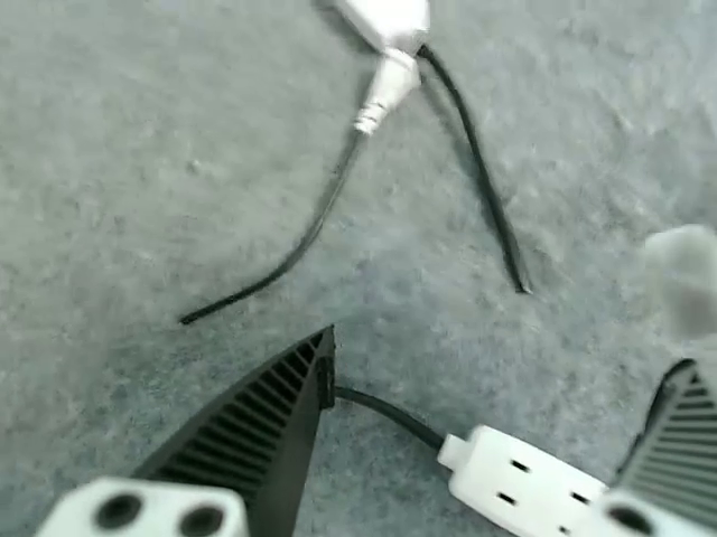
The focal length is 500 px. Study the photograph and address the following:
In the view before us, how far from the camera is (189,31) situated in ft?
0.898

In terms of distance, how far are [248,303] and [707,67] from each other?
227 mm

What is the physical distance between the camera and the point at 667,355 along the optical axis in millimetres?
193

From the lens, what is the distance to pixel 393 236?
22.5 cm

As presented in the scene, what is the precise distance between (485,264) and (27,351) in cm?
21.8

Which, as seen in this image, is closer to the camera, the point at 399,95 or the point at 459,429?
the point at 459,429

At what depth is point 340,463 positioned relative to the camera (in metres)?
0.204

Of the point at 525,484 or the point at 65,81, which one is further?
the point at 65,81

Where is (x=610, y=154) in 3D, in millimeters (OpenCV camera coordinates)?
(107, -48, 217)

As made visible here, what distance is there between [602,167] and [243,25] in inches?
7.57

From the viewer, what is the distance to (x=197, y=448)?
0.290ft

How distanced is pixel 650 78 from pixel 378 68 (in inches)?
4.79

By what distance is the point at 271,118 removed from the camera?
25.1 cm

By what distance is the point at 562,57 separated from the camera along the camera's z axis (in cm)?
23.2

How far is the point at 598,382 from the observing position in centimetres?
19.5

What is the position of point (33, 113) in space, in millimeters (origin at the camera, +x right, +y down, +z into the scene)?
(-179, -86, 280)

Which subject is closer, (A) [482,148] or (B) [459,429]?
(B) [459,429]

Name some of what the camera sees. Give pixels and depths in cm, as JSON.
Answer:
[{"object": "white plug", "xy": [381, 94], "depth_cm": 23.0}]
